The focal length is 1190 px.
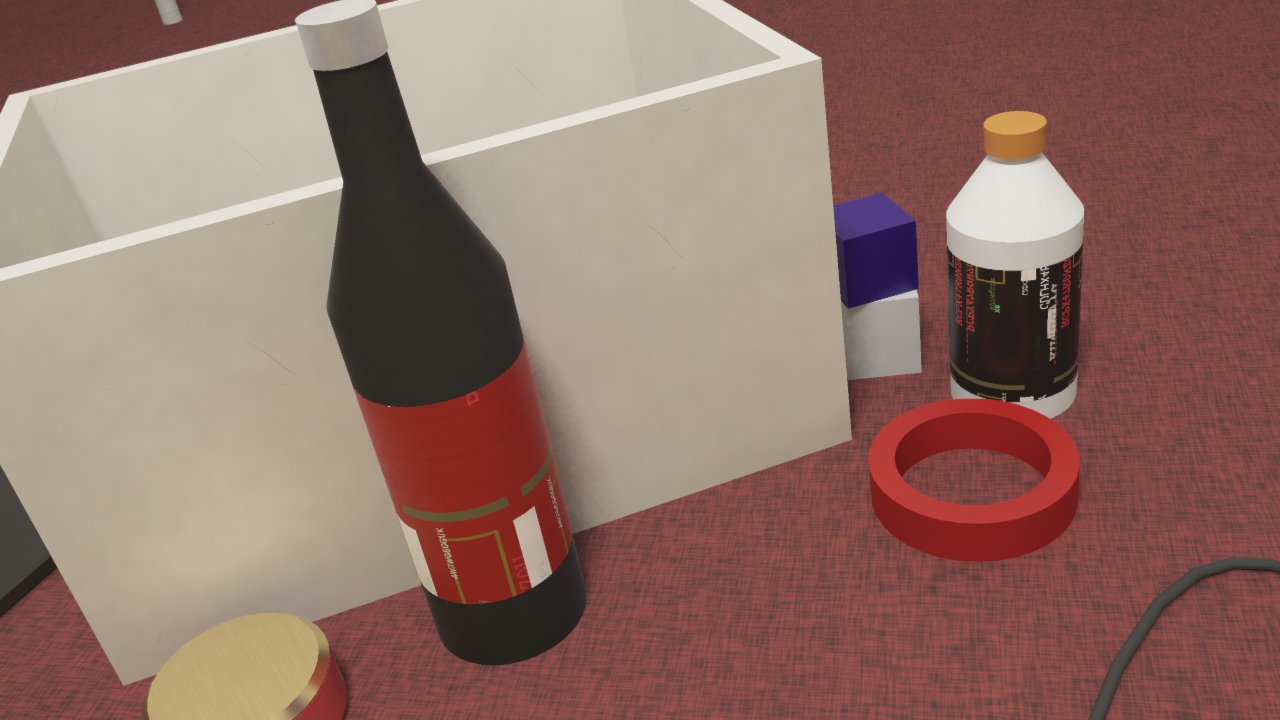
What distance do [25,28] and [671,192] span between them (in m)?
1.747

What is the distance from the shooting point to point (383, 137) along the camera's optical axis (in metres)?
0.449

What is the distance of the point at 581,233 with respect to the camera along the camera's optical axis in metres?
0.554

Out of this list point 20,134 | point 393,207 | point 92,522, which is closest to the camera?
point 393,207

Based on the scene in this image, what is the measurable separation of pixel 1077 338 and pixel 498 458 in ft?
1.086

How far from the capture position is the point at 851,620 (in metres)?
0.552

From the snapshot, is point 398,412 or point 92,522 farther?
point 92,522

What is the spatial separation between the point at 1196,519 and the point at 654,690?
10.72 inches

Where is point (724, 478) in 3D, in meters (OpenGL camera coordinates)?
(0.046, -0.065, -0.651)

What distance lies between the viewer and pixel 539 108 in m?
0.820

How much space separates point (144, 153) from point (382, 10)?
175 millimetres

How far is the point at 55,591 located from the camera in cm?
66.5

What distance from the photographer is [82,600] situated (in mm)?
563

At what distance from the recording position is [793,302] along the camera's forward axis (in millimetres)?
610

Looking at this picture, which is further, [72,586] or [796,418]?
[796,418]

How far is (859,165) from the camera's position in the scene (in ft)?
3.184

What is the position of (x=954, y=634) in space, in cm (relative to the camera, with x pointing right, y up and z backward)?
(14.1, -12.3, -53.5)
